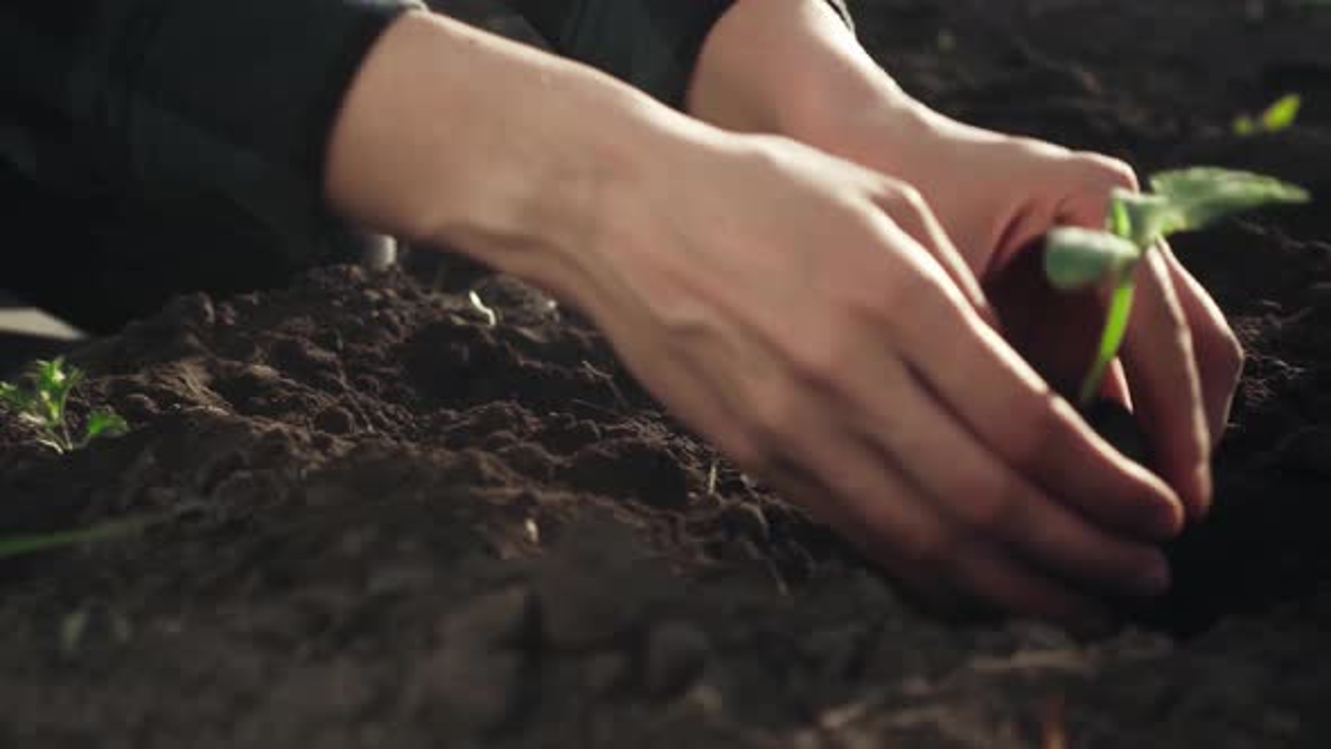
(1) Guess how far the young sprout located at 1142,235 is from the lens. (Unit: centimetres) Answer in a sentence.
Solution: Seen from the camera, the young sprout located at 1142,235 lies at a depth of 47.8 cm.
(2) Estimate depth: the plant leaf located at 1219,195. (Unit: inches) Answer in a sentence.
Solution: The range from the camera to the plant leaf located at 1219,195 is 19.0 in.
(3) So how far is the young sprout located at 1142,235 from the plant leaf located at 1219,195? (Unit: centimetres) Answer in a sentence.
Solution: The plant leaf located at 1219,195 lies at a distance from the young sprout located at 1142,235 of about 2.3 cm.
